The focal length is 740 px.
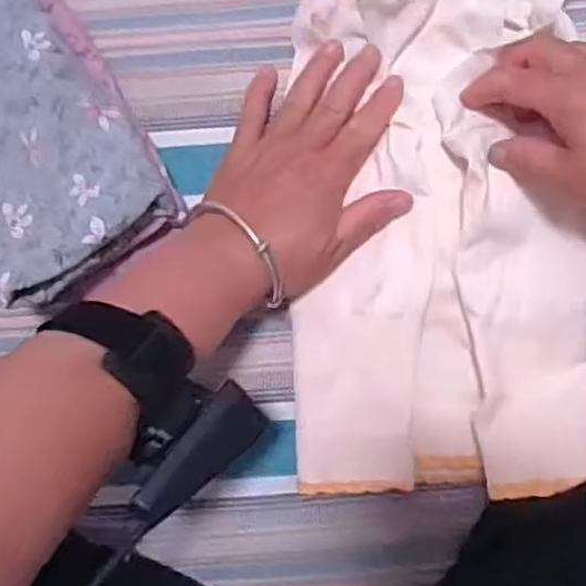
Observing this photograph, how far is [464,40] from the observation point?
41.5 cm

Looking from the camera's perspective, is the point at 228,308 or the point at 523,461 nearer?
the point at 228,308

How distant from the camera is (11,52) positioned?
0.418 meters

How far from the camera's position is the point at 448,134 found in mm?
416

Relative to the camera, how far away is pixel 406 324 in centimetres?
41.8

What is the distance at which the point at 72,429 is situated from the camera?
29.5cm

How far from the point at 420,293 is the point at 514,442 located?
0.304 feet

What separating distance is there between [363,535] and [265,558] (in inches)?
2.28

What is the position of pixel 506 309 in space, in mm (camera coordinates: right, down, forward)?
(118, 8, 408)

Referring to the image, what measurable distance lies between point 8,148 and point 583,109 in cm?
30.6

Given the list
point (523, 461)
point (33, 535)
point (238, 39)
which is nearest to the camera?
point (33, 535)

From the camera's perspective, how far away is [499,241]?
40.6 cm

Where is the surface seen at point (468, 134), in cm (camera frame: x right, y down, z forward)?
(9.9, -8.9, 40.7)

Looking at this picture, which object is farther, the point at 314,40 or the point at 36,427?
the point at 314,40

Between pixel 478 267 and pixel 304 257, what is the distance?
98 mm

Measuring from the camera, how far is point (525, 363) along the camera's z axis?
40.8 centimetres

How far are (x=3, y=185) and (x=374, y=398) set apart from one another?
0.779ft

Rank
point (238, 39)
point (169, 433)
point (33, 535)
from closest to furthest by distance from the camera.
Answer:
point (33, 535)
point (169, 433)
point (238, 39)

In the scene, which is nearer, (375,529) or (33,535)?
(33,535)

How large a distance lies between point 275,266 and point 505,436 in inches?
6.05

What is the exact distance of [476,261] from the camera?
407 millimetres

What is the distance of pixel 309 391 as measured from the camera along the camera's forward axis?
41.9 centimetres

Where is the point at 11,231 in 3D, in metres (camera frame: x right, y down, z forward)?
(-0.152, -0.035, 0.410)
